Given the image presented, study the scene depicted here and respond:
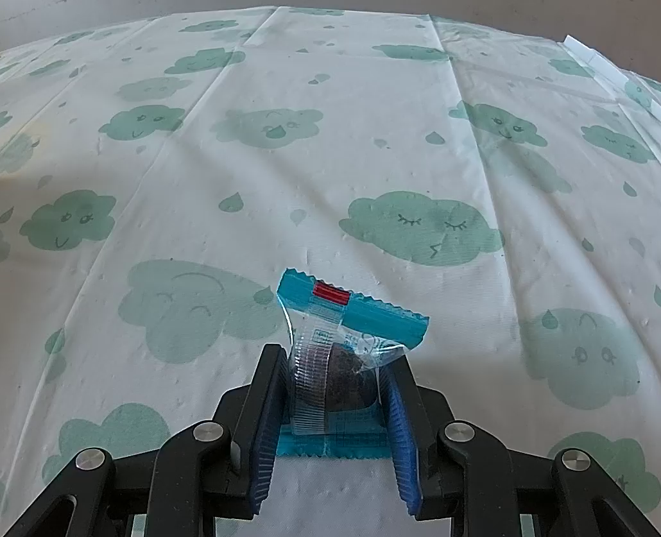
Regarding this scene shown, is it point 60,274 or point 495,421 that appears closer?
point 495,421

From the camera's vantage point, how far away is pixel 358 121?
225mm

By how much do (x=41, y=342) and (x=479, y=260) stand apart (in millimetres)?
190

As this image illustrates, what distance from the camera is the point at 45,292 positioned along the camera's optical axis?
147mm

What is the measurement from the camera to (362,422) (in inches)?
4.25

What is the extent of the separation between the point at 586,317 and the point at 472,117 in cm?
15.2

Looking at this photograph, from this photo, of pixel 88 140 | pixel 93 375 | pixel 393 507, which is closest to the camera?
pixel 393 507

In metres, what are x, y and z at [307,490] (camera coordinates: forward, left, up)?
(0.106, 0.007, -0.067)

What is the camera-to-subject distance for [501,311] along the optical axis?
0.474ft

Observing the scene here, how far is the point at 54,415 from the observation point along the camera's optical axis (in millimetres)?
114

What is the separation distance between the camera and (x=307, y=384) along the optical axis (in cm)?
10.7

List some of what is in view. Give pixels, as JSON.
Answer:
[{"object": "teal-and-clear wrapper", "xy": [348, 333]}]

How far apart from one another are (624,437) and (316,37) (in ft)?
1.218

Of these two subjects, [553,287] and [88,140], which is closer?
[553,287]

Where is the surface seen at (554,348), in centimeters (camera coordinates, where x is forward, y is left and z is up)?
(13.4, -8.7, -3.1)

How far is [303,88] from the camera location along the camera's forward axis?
0.253 m

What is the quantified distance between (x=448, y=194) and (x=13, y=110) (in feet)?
1.299

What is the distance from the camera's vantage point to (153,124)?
22.7cm
